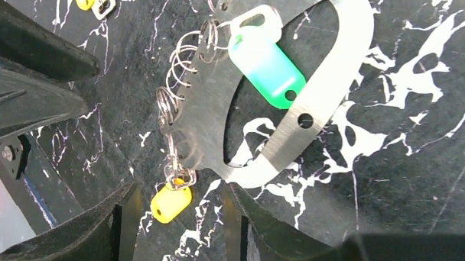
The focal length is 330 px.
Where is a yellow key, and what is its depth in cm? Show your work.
Pixel: (170, 201)
Opposite edges: (159, 190), (180, 211)
Size in pixels = sqrt((180 - 159)^2 + (211 - 190)^2) = 30 px
Actual size ≈ 2.3 cm
Distance = focal length * actual size / size in pixels = 330 * 2.3 / 30 = 25.3 cm
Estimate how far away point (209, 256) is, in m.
0.239
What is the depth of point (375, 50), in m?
0.145
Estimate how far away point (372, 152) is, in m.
0.156
